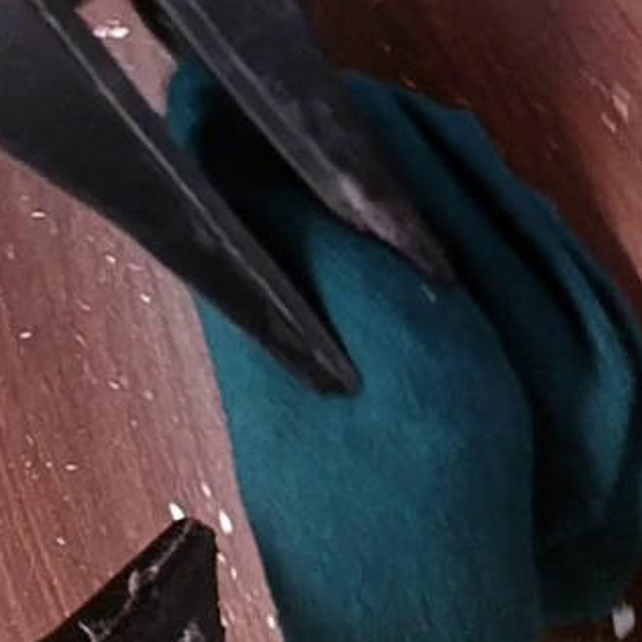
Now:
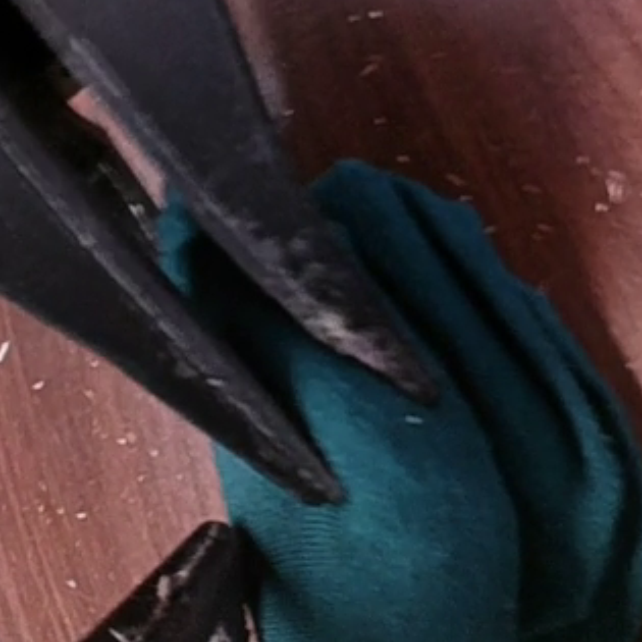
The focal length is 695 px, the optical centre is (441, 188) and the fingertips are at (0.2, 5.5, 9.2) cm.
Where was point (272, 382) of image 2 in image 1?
[287, 259]
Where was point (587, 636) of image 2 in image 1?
[602, 542]
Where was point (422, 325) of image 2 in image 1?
[428, 219]
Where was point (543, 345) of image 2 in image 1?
[550, 240]
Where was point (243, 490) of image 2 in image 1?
[247, 398]
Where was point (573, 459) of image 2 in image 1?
[584, 351]
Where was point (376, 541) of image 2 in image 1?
[393, 429]
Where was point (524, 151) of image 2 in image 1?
[532, 73]
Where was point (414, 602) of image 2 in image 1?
[433, 494]
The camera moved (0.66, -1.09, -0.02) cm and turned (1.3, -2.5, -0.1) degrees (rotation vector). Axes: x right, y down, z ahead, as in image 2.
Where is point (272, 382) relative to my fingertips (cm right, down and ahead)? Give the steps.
Match in image 1: (287, 259)
Lens distortion: small
With the camera's turn undone = (287, 259) rotated by (-1.3, 2.5, 0.1) degrees = (318, 274)
Parallax in y = 274 - 382 = -108 px
Pixels from centre = 274 - 188 = 86 px
Depth = (focal length * move down - pixels from centre * move ahead) / parallax = (695 * (-1.09) - 86 * (-0.02)) / (-108) = (-757.55 - (-1.72)) / (-108) = -755.83 / (-108) = 7.0 cm
Right of the camera = (x - centre x) * depth / focal length = (272 - 441) * 7.0 / 695 = -1.7 cm
Down from the camera = (y - centre y) * depth / focal length = (382 - 188) * 7.0 / 695 = 2.0 cm
Offset = (right, down, depth) - fingertips = (-1.7, 2.0, 7.0) - (0.2, 5.5, 9.2) = (-1.9, -3.5, -2.2) cm
Is that point where the fingertips would close? no
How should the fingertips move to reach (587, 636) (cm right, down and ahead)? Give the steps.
Match in image 1: (602, 542)
Lens distortion: too large to triangulate
Depth ≈ 8.9 cm
Right of the camera ≈ 2.2 cm
Down from the camera ≈ 6.8 cm
Offset = (right, down, depth) - fingertips = (2.2, 6.8, 8.9) - (0.2, 5.5, 9.2) = (2.0, 1.3, -0.3) cm
Is that point where the fingertips would close? maybe
